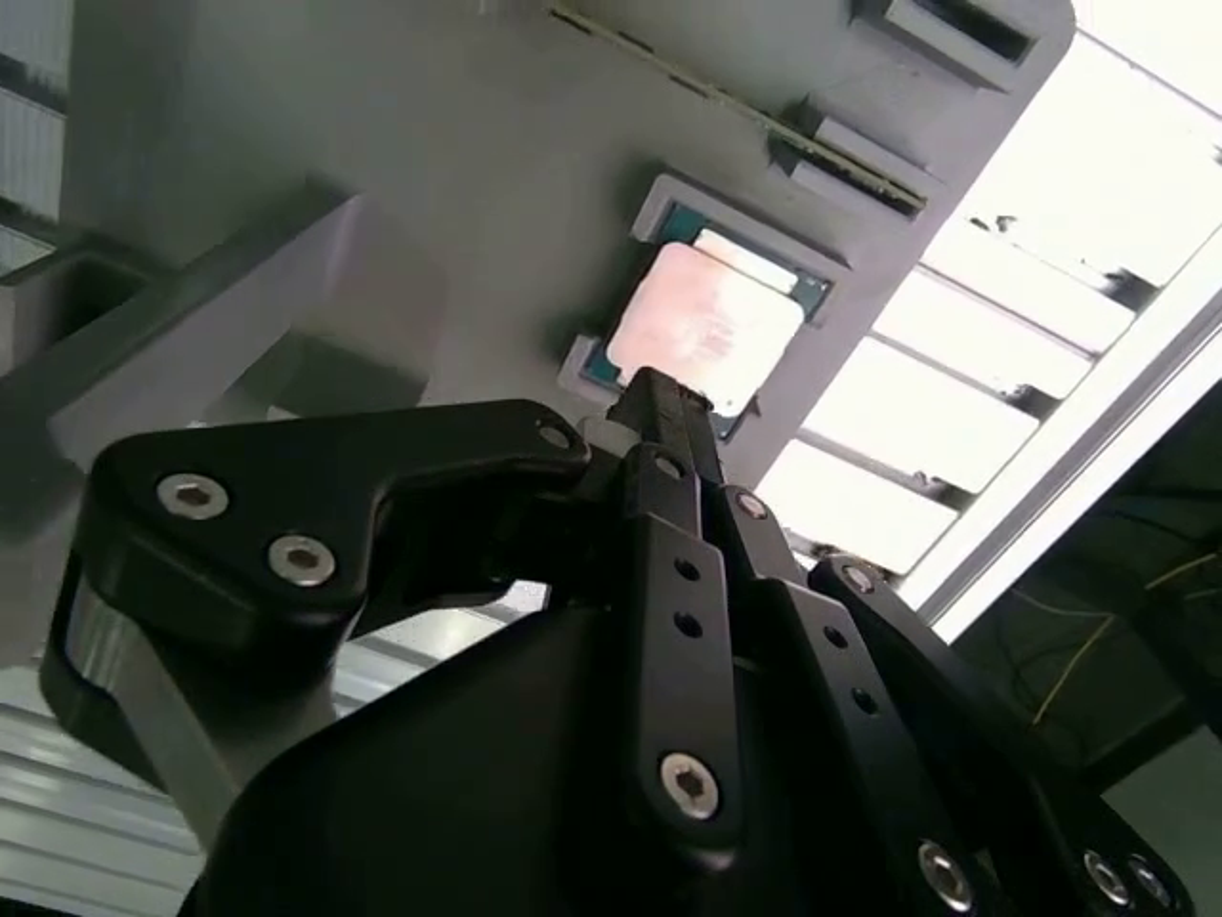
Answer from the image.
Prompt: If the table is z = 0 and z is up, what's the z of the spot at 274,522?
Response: about 149 mm

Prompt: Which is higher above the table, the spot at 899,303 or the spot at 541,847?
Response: the spot at 541,847

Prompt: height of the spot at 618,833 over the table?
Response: about 173 mm

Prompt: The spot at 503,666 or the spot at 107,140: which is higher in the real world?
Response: the spot at 503,666

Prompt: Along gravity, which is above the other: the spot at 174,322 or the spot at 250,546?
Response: the spot at 250,546

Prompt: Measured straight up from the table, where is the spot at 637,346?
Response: about 18 mm

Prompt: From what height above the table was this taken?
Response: about 207 mm

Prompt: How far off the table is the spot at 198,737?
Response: about 167 mm

